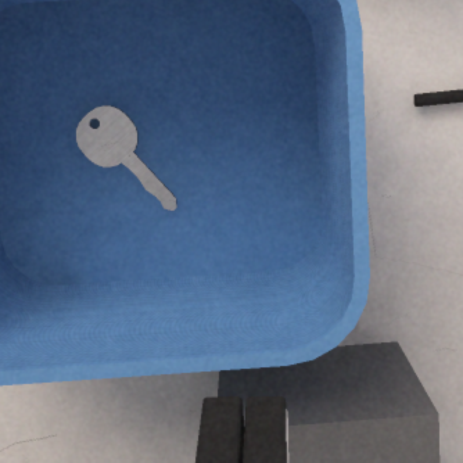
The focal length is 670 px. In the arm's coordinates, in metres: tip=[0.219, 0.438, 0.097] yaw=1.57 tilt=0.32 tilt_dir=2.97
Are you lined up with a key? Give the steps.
Key: pixel (119, 149)
Where the gripper would land: (245, 363)
Gap right in the picture ≈ -0.045 m
Gap up in the picture ≈ 0.053 m
Picture right, in the arm's axes = (cos(yaw), sin(yaw)) = (cos(1.57), sin(1.57)) = (0.001, 1.000)
Picture up, in the arm's axes = (-sin(yaw), cos(yaw)) = (-1.000, 0.001)
Move = gap right * picture right + gap up * picture up = -0.045 * (0.001, 1.000) + 0.053 * (-1.000, 0.001) = (-0.053, -0.045) m
New position = tip + move = (0.219, 0.438) + (-0.053, -0.045) = (0.166, 0.393) m
Length of the move = sqrt((-0.053)^2 + (-0.045)^2) = 0.070 m
Lined up (within 0.02 m)? 0.070 >= 0.02, so no
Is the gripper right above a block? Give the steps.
Block: pixel (348, 405)
Where the gripper would land: (245, 363)
Gap right in the picture ≈ 0.034 m
Gap up in the picture ≈ -0.031 m
Picture right, in the arm's axes = (cos(yaw), sin(yaw)) = (cos(1.57), sin(1.57)) = (0.001, 1.000)
Picture up, in the arm's axes = (-sin(yaw), cos(yaw)) = (-1.000, 0.001)
Move = gap right * picture right + gap up * picture up = 0.034 * (0.001, 1.000) + (-0.031) * (-1.000, 0.001) = (0.031, 0.034) m
New position = tip + move = (0.219, 0.438) + (0.031, 0.034) = (0.250, 0.472) m
Length of the move = sqrt(0.031^2 + 0.034^2) = 0.046 m
Lined up (within 0.02 m)? 0.046 >= 0.02, so no
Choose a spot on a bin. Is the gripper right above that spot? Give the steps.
Bin: pixel (210, 121)
Where the gripper would land: (245, 363)
Gap right in the picture ≈ -0.011 m
Gap up in the picture ≈ 0.062 m
Picture right, in the arm's axes = (cos(yaw), sin(yaw)) = (cos(1.57), sin(1.57)) = (0.001, 1.000)
Picture up, in the arm's axes = (-sin(yaw), cos(yaw)) = (-1.000, 0.001)
Move = gap right * picture right + gap up * picture up = -0.011 * (0.001, 1.000) + 0.062 * (-1.000, 0.001) = (-0.062, -0.011) m
New position = tip + move = (0.219, 0.438) + (-0.062, -0.011) = (0.157, 0.427) m
Length of the move = sqrt((-0.062)^2 + (-0.011)^2) = 0.063 m
Lined up (within 0.02 m)? 0.063 >= 0.02, so no
